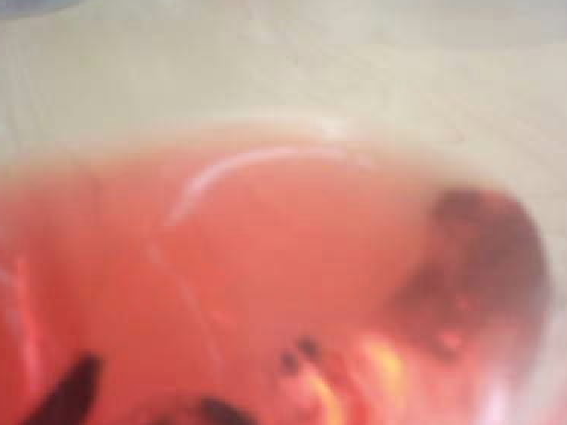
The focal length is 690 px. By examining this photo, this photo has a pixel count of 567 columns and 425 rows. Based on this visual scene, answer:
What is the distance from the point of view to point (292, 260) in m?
0.297

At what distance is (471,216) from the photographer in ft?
0.996

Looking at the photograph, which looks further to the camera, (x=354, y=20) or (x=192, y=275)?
(x=354, y=20)

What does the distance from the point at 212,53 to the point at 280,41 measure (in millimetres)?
54

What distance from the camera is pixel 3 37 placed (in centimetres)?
65.8

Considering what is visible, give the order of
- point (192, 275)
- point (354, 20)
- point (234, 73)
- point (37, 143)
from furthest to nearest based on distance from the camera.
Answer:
point (354, 20), point (234, 73), point (37, 143), point (192, 275)

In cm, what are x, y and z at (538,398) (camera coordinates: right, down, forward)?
(7.9, 5.8, 21.5)

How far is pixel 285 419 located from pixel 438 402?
0.162 ft

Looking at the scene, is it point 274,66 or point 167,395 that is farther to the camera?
point 274,66

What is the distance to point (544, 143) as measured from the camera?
345 millimetres

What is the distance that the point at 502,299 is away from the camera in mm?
256

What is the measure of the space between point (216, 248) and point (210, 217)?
0.027 m

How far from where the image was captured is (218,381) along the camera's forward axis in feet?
0.792

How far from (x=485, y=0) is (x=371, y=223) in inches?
12.69

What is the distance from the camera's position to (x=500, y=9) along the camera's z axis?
0.531 metres

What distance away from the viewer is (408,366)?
0.771 ft

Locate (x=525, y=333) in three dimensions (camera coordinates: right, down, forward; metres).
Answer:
(0.084, 0.042, 0.240)

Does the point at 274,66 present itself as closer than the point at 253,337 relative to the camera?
No

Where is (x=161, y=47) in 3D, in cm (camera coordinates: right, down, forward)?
(-10.0, -13.6, 56.8)

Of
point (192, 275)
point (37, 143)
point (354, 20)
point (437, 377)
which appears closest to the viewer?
point (437, 377)

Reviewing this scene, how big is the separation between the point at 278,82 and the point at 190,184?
0.133m

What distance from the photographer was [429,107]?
0.400 meters

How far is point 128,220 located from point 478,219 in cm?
16.6
